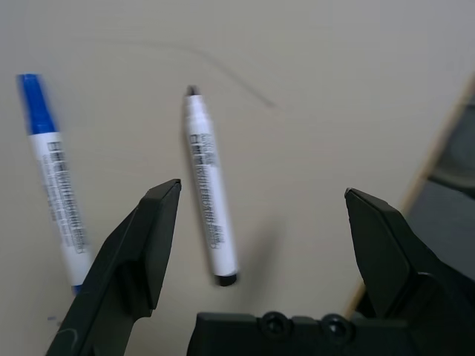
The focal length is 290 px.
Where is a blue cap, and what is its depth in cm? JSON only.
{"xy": [41, 124], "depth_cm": 18.1}
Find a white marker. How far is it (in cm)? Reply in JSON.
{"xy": [210, 187], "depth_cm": 19.4}
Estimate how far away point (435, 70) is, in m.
0.186
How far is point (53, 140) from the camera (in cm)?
18.6
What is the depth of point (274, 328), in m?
0.060
